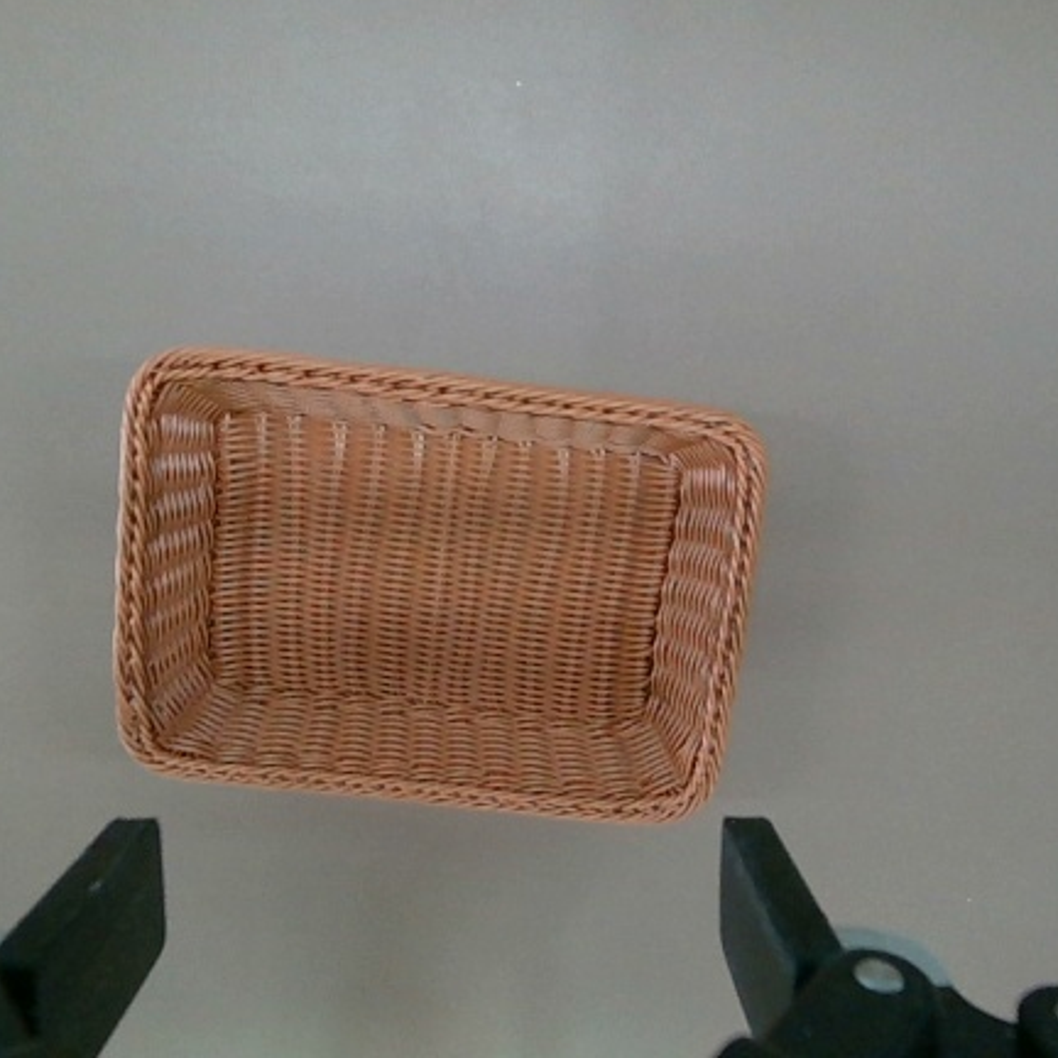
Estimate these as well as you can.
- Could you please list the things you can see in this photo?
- I can see an empty brown woven basket, two dark gripper fingers, and a pale, round-edged object partly hidden at the lower right, all against a plain grey surface.
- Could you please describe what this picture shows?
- The picture looks down at an empty brown woven basket on a plain grey surface, with the dark fingers of a gripper at the lower left and right.
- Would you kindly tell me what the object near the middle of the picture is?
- It is a rectangular brown woven basket.
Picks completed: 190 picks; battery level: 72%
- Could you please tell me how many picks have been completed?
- 190 picks
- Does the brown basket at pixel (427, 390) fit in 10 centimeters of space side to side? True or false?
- false
